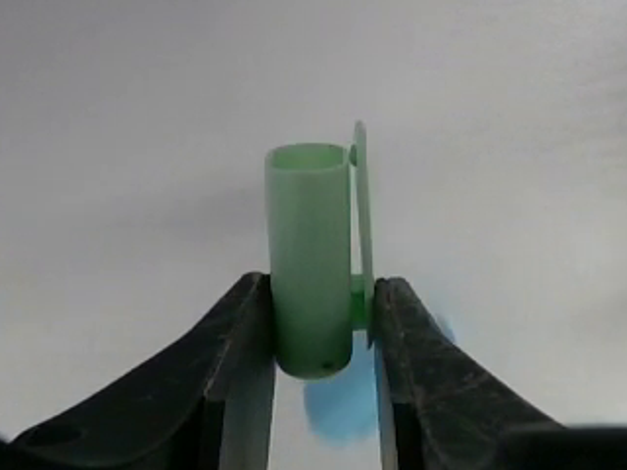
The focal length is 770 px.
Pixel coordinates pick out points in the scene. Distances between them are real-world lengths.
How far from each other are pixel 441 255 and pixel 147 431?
142 millimetres

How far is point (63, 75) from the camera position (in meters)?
0.222

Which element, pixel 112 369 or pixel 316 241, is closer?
pixel 316 241

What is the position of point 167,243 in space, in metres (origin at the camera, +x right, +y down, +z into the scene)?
(-0.042, 0.002, 0.226)

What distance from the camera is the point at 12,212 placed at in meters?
0.236

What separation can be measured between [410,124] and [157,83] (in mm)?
72

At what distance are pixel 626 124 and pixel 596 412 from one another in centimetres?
7.9

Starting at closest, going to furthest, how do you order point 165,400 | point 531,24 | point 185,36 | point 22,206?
point 165,400 < point 531,24 < point 185,36 < point 22,206

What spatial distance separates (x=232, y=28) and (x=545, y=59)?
8.4 centimetres

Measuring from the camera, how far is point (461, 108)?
19.8cm

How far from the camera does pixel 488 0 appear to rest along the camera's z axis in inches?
7.51

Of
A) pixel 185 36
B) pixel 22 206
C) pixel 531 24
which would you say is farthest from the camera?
pixel 22 206

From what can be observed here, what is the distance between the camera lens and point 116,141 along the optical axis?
223mm

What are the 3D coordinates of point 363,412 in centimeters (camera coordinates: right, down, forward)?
(1.5, 5.1, 22.2)

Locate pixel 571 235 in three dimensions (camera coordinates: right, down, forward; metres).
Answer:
(0.068, 0.000, 0.199)

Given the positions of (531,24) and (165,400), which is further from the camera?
(531,24)

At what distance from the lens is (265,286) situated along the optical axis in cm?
13.9

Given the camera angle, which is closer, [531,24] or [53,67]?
[531,24]

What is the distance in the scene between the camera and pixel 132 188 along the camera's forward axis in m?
0.225

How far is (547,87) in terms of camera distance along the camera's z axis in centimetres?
19.2

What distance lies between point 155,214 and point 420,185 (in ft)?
0.253

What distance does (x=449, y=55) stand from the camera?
19.6cm

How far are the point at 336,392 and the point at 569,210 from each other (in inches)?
3.28
